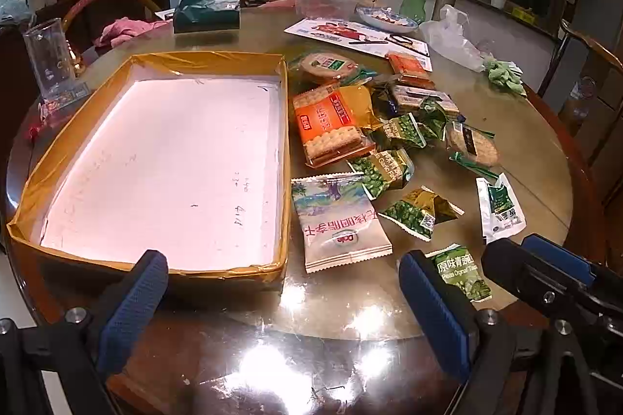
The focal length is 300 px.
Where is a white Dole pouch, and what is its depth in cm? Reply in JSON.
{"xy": [339, 223], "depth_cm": 22.4}
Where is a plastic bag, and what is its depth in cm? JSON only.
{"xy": [453, 39], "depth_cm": 54.8}
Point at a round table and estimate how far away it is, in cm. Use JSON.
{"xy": [334, 333], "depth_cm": 20.4}
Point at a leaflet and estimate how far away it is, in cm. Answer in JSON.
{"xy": [359, 36], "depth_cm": 60.7}
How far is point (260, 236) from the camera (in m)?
0.229
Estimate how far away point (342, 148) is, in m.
0.274
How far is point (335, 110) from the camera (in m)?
0.303
